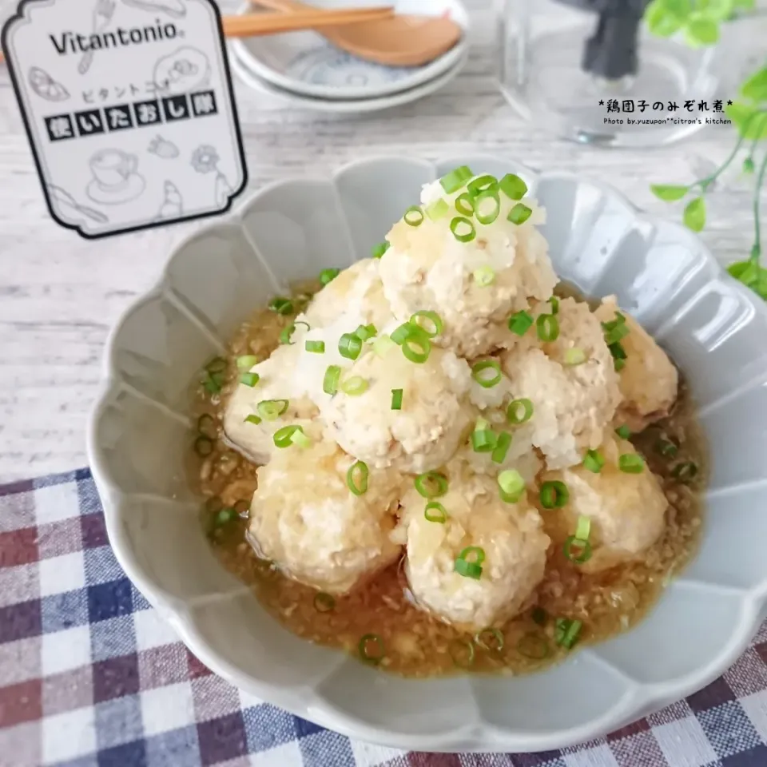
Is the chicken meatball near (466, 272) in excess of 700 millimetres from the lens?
no

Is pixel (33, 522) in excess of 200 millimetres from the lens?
yes

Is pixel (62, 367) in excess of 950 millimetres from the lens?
no

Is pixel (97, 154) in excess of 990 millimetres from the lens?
no

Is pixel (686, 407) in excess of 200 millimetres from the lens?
yes

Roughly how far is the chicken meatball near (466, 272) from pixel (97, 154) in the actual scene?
~17.2 centimetres

